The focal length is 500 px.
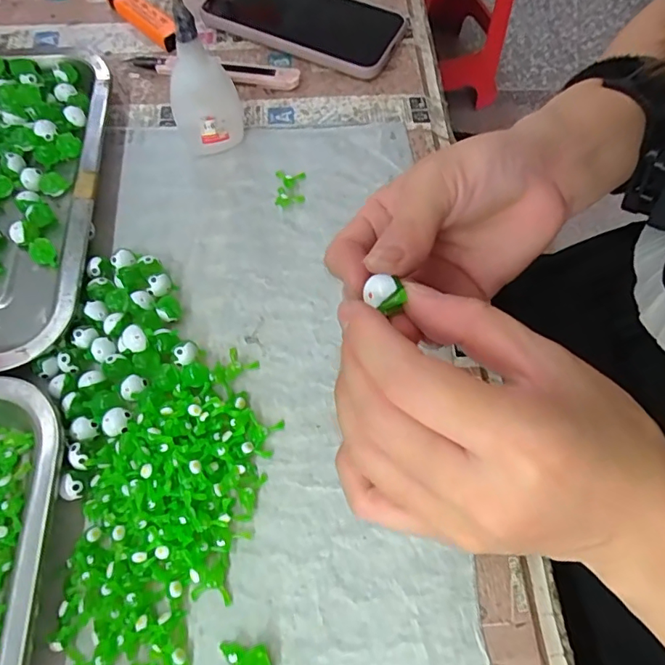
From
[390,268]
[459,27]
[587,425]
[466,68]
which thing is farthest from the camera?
[459,27]

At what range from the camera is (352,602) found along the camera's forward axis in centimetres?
24.0

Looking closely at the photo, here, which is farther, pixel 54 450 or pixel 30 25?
pixel 30 25

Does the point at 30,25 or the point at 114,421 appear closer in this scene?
the point at 114,421

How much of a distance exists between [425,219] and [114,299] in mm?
199

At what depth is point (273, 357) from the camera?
29.5 cm

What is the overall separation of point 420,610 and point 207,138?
320 millimetres

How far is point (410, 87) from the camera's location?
397mm

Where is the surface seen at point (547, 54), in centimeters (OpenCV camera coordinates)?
(72.6, -93.7, 168.9)

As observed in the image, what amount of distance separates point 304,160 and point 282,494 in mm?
233

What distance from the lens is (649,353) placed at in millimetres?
271

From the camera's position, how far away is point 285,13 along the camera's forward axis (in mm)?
416

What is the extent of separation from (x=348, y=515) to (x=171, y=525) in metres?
0.087

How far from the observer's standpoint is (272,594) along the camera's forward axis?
241mm

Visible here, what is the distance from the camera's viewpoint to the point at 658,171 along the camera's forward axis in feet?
0.813

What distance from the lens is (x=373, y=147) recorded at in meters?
0.367

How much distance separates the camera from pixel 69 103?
37.5cm

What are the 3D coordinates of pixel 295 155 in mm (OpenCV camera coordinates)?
(-27, -129, 365)

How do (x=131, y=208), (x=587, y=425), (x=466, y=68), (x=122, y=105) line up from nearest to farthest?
(x=587, y=425), (x=131, y=208), (x=122, y=105), (x=466, y=68)

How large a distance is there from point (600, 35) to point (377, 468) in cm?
216.6

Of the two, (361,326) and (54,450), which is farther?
(54,450)

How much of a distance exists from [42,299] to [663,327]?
35.0cm

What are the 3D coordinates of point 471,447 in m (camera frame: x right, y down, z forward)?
(0.037, 0.031, 0.134)
